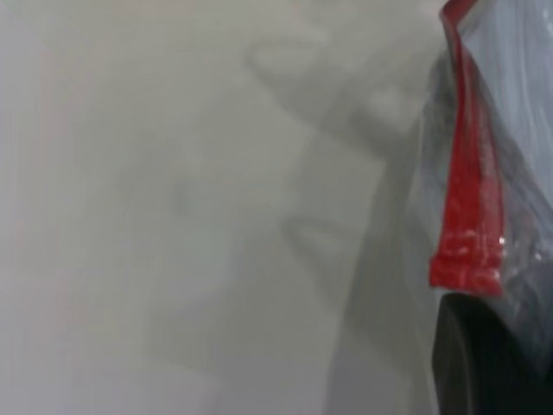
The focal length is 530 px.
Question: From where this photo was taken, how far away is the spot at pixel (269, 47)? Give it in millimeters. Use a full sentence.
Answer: The range from the camera to the spot at pixel (269, 47) is 346 mm.

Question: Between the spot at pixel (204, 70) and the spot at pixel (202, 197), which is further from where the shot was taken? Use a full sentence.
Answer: Of the spot at pixel (202, 197) and the spot at pixel (204, 70), the one sitting further away is the spot at pixel (204, 70).

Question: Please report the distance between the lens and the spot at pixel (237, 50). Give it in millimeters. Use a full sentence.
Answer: Measured from the camera, the spot at pixel (237, 50) is 345 mm away.

